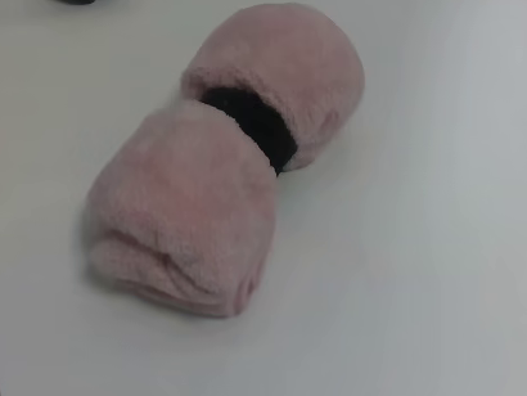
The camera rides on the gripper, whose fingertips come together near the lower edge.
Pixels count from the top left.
(1) How much lateral travel brings the tool tip in line with the pink rolled towel near [224, 153]?
Solution: 46 mm left
(2) how far forward along the gripper's axis is the pink rolled towel near [224, 153] relative to the finger tips
Solution: ~252 mm
